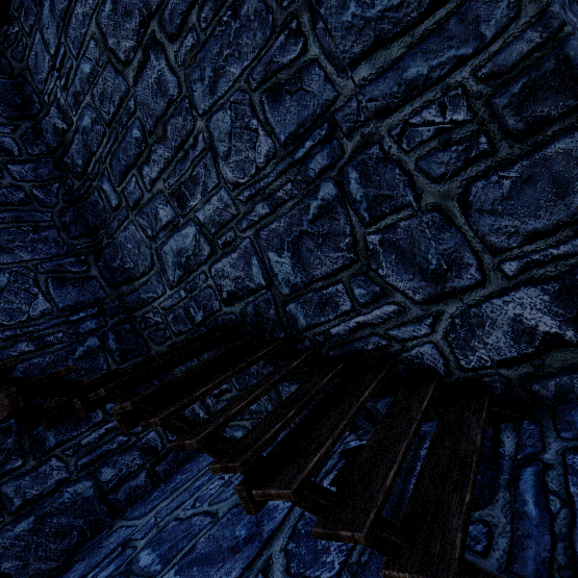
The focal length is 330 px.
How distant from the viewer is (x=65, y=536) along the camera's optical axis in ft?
13.3

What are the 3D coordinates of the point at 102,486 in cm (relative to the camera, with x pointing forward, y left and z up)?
(448, 250, -266)

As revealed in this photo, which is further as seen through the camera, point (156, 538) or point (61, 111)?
point (61, 111)

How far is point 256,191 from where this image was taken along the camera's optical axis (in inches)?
139

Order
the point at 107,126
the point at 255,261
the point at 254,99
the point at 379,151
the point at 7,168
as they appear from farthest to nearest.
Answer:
the point at 7,168, the point at 107,126, the point at 255,261, the point at 254,99, the point at 379,151

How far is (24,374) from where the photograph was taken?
437 cm

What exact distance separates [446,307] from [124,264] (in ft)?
15.7

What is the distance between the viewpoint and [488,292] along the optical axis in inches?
98.8

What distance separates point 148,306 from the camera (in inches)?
210

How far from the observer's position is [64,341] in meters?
4.82

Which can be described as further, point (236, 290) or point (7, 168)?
point (7, 168)

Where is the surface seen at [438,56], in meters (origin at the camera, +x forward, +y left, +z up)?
(2.34, -1.05, 1.62)

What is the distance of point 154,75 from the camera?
13.0ft

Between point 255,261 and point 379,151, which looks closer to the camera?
point 379,151

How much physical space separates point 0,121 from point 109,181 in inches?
83.5

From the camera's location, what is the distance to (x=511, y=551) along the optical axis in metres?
1.59

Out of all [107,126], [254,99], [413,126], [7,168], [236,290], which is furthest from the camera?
[7,168]

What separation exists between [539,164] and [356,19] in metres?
1.73

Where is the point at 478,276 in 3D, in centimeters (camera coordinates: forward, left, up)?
(253, -146, 9)

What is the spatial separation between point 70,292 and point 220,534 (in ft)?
13.4

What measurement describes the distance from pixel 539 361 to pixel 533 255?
803 mm

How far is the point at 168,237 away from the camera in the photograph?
459 centimetres

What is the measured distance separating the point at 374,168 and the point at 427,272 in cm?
97
